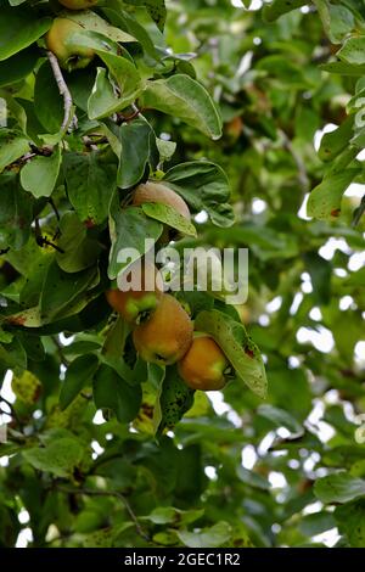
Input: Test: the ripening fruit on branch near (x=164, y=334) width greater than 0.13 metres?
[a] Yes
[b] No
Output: b
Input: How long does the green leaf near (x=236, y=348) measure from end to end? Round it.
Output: 0.1 metres
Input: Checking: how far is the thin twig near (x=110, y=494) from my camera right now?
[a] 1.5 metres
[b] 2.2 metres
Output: b
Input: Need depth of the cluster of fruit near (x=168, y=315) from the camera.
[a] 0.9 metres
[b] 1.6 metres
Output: b
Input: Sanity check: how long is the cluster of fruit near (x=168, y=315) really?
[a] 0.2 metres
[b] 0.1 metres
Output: a
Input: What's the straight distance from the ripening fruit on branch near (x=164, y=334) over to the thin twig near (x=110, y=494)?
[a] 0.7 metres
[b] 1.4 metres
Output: a
